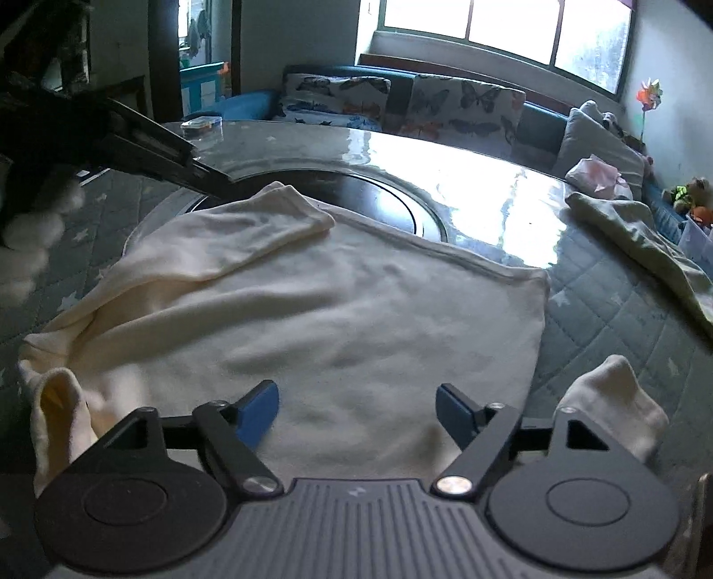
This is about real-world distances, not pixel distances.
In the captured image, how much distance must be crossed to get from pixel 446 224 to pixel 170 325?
26.4 cm

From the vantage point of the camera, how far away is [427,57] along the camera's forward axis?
6.125 ft

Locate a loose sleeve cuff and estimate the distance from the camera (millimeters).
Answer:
(624, 401), 165 millimeters

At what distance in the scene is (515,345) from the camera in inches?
7.85

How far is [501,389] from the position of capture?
0.175 metres

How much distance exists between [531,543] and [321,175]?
40.5 cm

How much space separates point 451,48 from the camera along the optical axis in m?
1.783

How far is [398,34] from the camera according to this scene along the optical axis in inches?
70.87

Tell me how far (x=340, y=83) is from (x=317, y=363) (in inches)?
71.28

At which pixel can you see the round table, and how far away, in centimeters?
[601, 302], 25.4 centimeters

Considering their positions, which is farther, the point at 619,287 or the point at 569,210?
the point at 569,210

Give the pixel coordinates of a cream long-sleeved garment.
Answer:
(338, 320)

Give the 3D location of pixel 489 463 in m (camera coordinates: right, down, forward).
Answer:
(0.029, 0.034, 0.063)

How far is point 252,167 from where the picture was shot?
39.2 cm

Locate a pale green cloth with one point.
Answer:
(646,250)

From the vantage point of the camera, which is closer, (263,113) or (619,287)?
(619,287)

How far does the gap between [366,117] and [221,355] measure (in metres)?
1.767

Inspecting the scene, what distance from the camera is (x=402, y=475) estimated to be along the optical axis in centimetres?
14.0

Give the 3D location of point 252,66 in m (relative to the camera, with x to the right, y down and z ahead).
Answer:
(-0.681, -1.578, 1.648)

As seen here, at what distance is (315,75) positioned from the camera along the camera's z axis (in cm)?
151.9

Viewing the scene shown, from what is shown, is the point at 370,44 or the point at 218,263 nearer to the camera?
the point at 218,263
